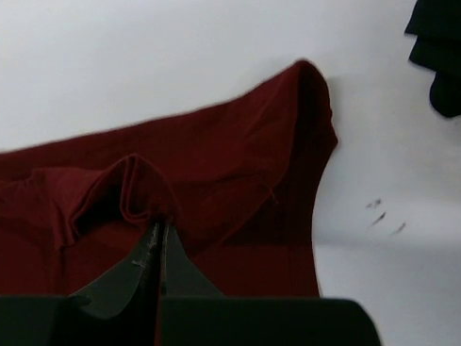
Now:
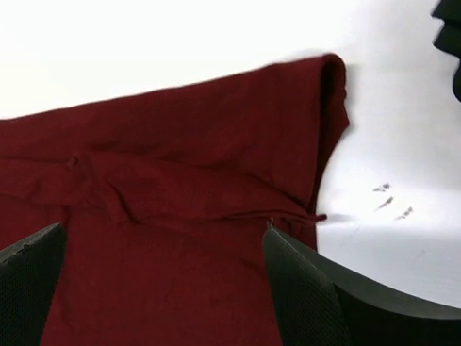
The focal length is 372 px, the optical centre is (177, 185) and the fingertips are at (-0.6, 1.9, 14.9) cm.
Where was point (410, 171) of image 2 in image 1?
[400, 186]
